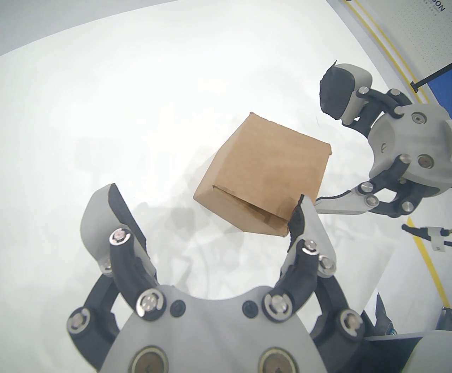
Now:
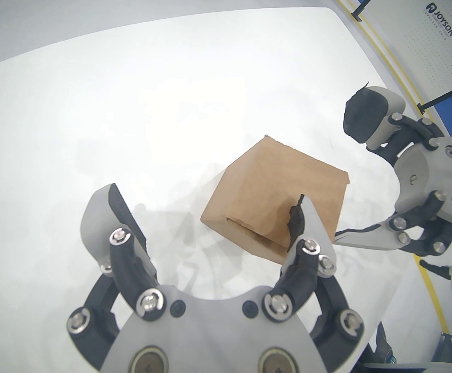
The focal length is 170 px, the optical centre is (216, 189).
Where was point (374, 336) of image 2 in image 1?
[374, 310]
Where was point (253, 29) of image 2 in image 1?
[234, 10]
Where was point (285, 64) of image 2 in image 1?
[267, 44]
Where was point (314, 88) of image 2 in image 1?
[298, 67]
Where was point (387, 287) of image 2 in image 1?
[379, 257]
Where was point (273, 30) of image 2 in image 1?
[254, 11]
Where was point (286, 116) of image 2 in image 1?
[271, 95]
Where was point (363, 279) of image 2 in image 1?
[354, 250]
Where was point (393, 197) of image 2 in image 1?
hidden
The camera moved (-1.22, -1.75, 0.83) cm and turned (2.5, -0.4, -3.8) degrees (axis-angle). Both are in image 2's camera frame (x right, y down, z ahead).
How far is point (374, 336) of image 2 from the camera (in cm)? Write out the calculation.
Same point in image 1: (374, 310)
Lens distortion: too large to triangulate
Depth by eye ≈ 53.7 cm
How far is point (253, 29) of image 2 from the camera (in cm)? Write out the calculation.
Same point in image 1: (234, 10)
Lens distortion: too large to triangulate
Depth by eye ≈ 28.5 cm
